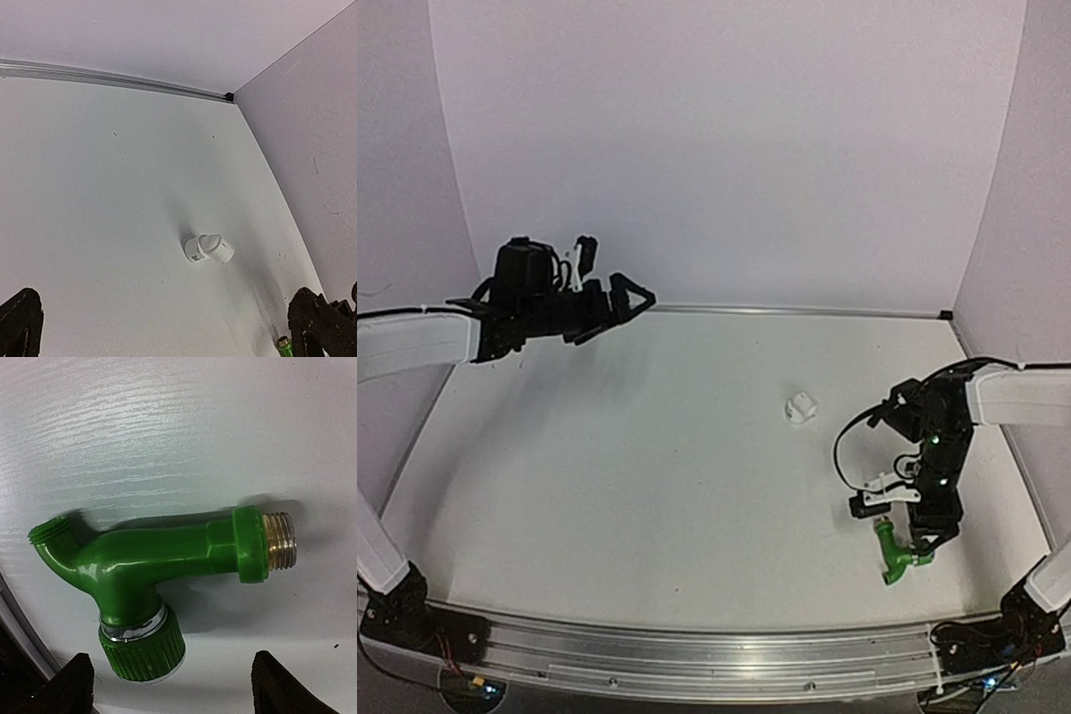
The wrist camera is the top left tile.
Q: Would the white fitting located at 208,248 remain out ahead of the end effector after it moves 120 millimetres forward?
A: Yes.
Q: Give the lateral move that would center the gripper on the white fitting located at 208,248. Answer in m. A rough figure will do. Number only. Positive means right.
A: +0.06
